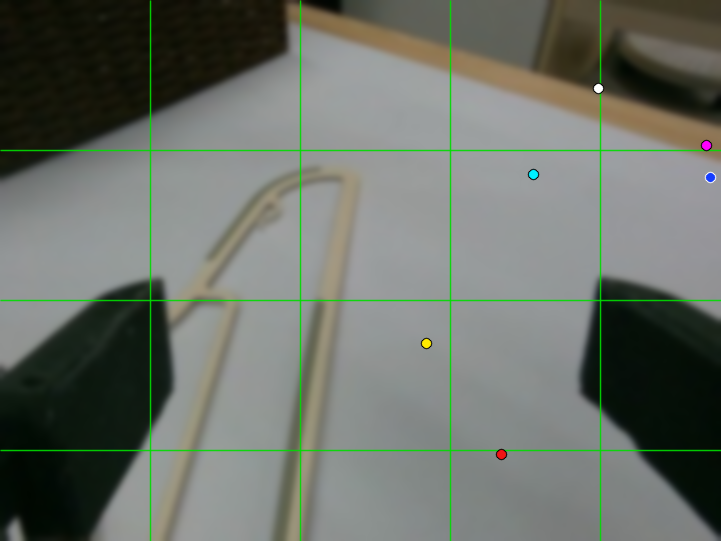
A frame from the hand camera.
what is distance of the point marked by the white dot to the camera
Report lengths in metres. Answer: 1.705
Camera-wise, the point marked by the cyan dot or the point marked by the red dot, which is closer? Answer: point marked by the red dot
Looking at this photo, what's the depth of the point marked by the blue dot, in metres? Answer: 0.364
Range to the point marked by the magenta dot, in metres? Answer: 0.428
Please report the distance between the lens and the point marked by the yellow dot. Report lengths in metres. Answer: 0.263
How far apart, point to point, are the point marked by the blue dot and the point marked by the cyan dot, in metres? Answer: 0.125
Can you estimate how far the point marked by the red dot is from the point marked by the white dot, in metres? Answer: 1.800
